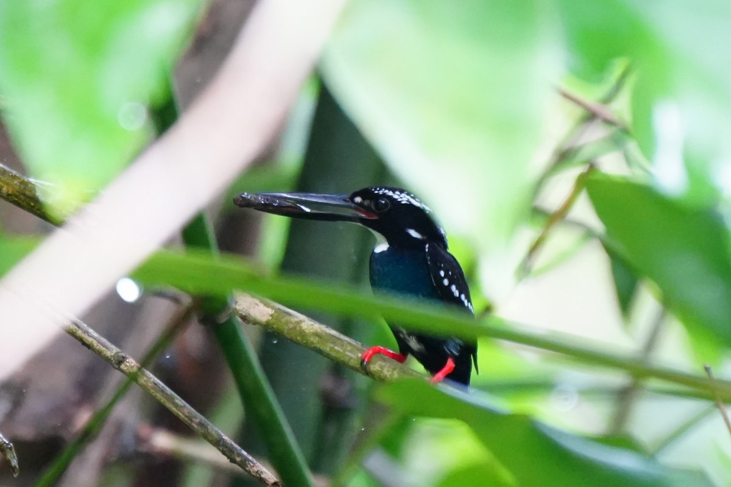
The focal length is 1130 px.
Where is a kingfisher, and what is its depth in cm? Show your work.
Location: (394, 265)
Opposite edges: (313, 193), (475, 370)
Size in the image = √((475 − 313)² + (370 − 193)²) = 240 px
Real size ≈ 7.2 cm
Depth = focal length × real size / size in the image = 1130 × 7.2 / 240 = 33.9 cm
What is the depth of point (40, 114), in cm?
15.3
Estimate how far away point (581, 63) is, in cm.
16.9
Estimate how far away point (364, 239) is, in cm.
35.8
